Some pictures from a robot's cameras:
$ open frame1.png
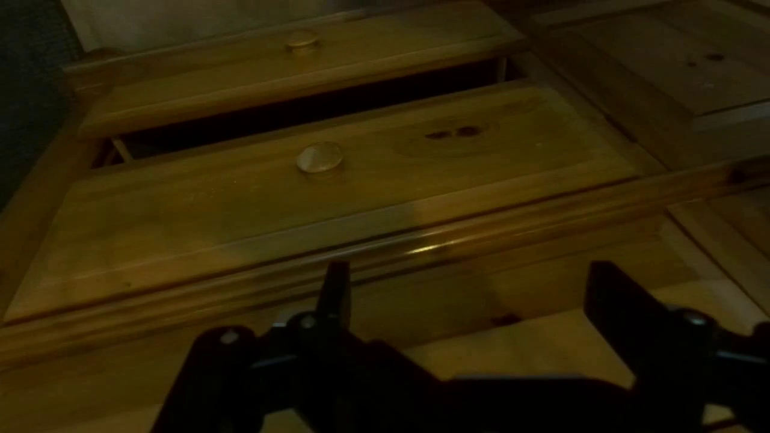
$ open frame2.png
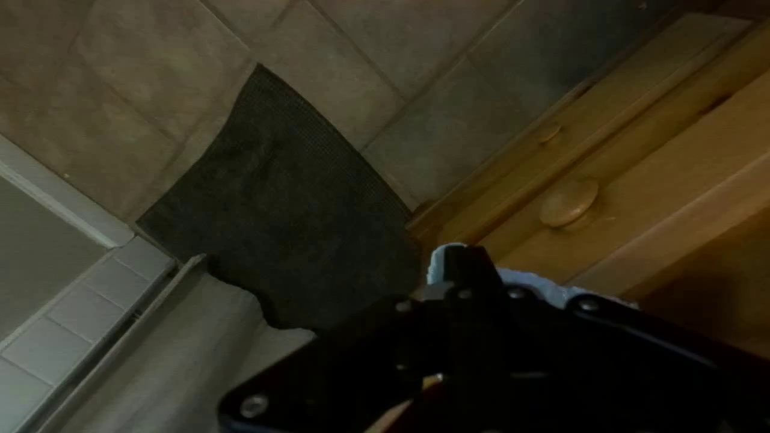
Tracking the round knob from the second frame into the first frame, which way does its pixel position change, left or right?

left

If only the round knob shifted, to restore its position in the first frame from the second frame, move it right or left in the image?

left

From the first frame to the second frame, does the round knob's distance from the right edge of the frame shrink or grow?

shrink

